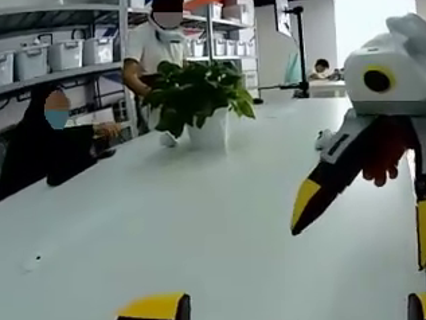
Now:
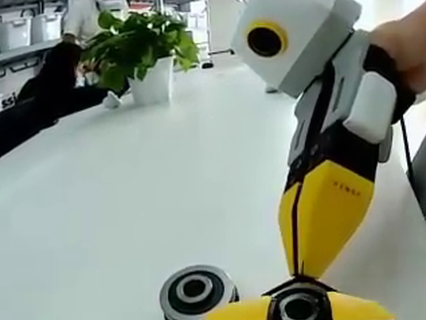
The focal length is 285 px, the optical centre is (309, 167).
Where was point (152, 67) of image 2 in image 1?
[210, 117]
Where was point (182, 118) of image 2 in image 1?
[241, 174]
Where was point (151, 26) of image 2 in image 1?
[208, 77]
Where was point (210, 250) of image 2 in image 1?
[275, 310]
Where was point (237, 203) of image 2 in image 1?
[295, 274]
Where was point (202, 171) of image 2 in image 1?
[265, 239]
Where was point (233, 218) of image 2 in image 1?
[293, 287]
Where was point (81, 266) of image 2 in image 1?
hidden
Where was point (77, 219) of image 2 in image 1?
[162, 273]
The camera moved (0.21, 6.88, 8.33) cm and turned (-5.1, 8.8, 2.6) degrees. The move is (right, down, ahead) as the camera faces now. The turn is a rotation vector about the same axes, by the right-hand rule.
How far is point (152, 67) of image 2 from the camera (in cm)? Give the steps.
In image 1: (210, 117)
Lens distortion: too large to triangulate
Estimated depth ≈ 67.2 cm
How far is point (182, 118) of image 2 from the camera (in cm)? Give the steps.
In image 1: (241, 174)
Lens distortion: too large to triangulate
Estimated depth ≈ 53.6 cm
